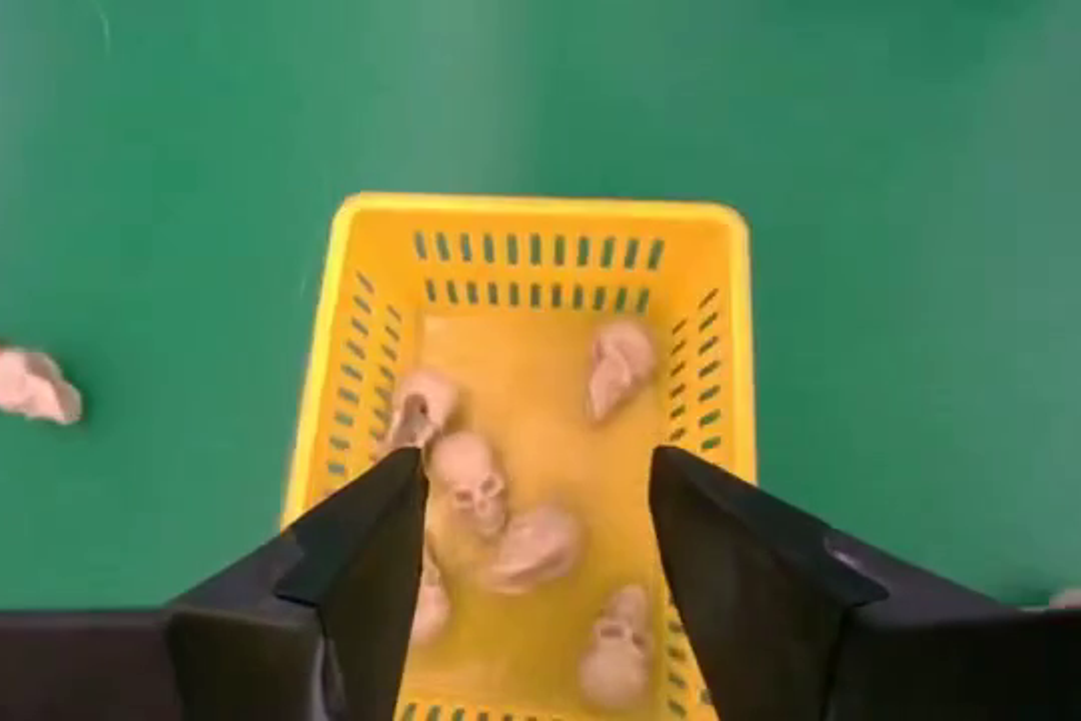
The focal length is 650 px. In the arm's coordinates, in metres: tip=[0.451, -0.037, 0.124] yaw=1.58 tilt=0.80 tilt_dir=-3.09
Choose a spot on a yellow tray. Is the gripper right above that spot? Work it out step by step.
Yellow tray: at (711, 403)
Going straight down, the gripper lands at: (527, 560)
Gap right in the image ≈ 0.048 m
Gap up in the image ≈ 0.035 m
Image right, in the arm's axes = (cos(yaw), sin(yaw)) = (cos(1.58), sin(1.58)) = (-0.009, 1.000)
Image up, in the arm's axes = (-sin(yaw), cos(yaw)) = (-1.000, -0.009)
Move = gap right × image right + gap up × image up = 0.048 × (-0.009, 1.000) + 0.035 × (-1.000, -0.009) = (-0.035, 0.048) m
Target = tip + move = (0.451, -0.037) + (-0.035, 0.048) = (0.416, 0.011) m
Length of the move = √((-0.035)² + 0.048²) = 0.059 m
Lined up (within 0.02 m)? 0.059 ≥ 0.02, so no
